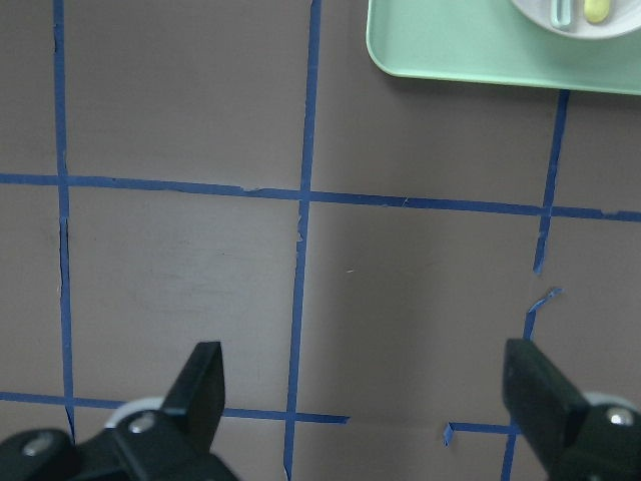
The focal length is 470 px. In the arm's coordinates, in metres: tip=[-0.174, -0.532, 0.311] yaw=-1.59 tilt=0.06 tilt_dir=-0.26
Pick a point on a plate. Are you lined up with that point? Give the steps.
Plate: pixel (624, 19)
Where the gripper would land: (343, 232)
Error right in the picture ≈ 0.255 m
Error up in the picture ≈ 0.192 m
Picture right, in the arm's axes = (cos(yaw), sin(yaw)) = (cos(-1.59), sin(-1.59)) = (-0.019, -1.000)
Picture up, in the arm's axes = (-sin(yaw), cos(yaw)) = (1.000, -0.019)
Move = error right × picture right + error up × picture up = 0.255 × (-0.019, -1.000) + 0.192 × (1.000, -0.019) = (0.187, -0.259) m
New position = tip + move = (-0.174, -0.532) + (0.187, -0.259) = (0.013, -0.791) m
Length of the move = √(0.187² + (-0.259)²) = 0.319 m
Lined up (within 0.02 m)? 0.319 ≥ 0.02, so no
